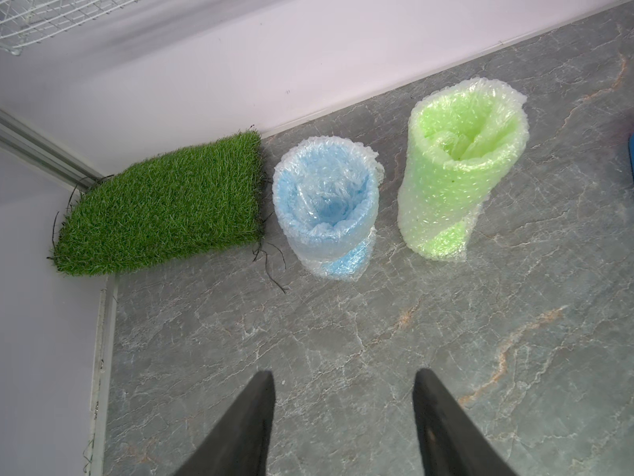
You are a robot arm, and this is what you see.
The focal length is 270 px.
distance from camera to the bubble wrap located at (468,124) - 0.25 m
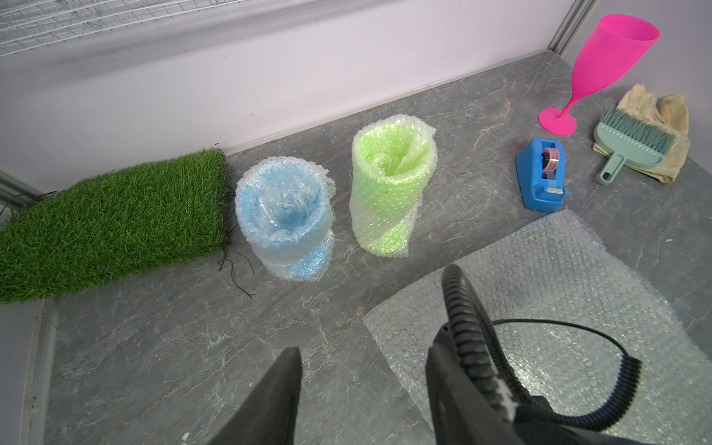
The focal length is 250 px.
distance from camera to the blue tape dispenser - 0.43 m
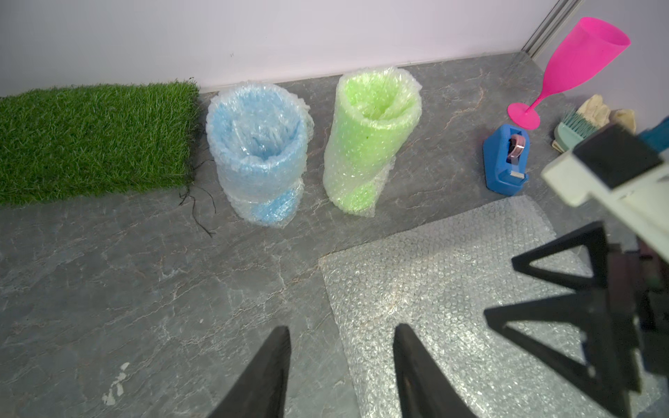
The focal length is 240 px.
distance from camera to the bubble wrap located at (377,99) - 0.28 m
